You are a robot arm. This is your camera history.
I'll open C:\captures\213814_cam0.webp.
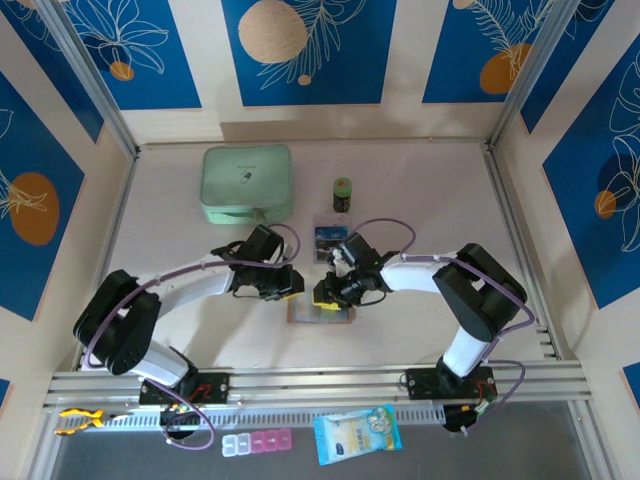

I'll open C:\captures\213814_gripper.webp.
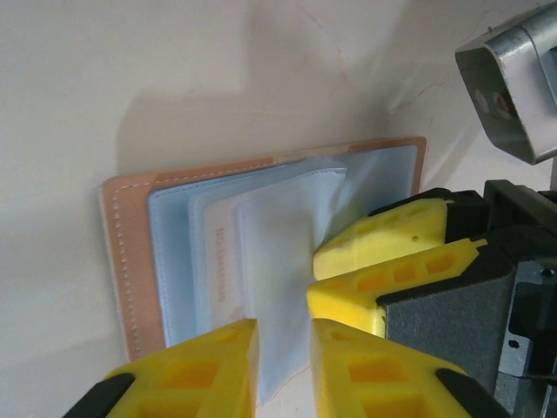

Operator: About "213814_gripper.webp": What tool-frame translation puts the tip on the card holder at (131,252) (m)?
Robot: My fingers reach the card holder at (131,252) once I move 0.048 m to the left, 0.013 m up and 0.020 m forward.
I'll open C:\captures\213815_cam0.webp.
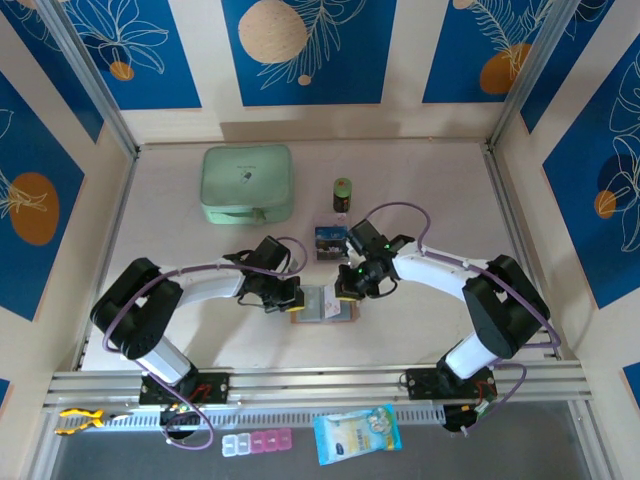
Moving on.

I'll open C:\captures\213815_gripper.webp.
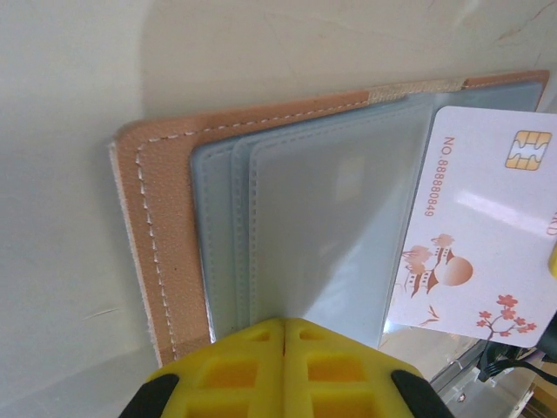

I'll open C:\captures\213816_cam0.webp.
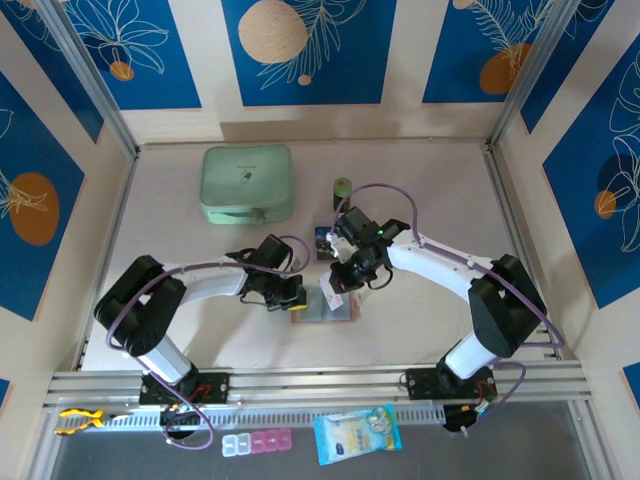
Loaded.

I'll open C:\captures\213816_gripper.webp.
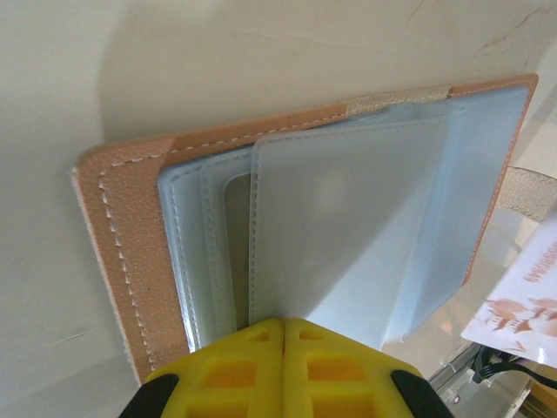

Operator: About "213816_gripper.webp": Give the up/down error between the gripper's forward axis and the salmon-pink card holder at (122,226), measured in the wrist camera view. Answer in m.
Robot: The gripper's vertical error to the salmon-pink card holder at (122,226), expressed in its own frame, is 0.043 m up.
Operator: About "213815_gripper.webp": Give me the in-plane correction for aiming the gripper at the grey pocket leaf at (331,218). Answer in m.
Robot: The alignment correction needed for the grey pocket leaf at (331,218) in the tool frame is 0.012 m to the right and 0.032 m up.
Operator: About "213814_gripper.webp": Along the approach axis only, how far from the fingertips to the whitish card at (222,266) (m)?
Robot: Along the gripper's pointing direction, the whitish card at (222,266) lies ahead of the fingertips by 0.035 m.
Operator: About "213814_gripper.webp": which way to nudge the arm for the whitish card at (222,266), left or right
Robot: Relative to my fingers, the whitish card at (222,266) is on my left.
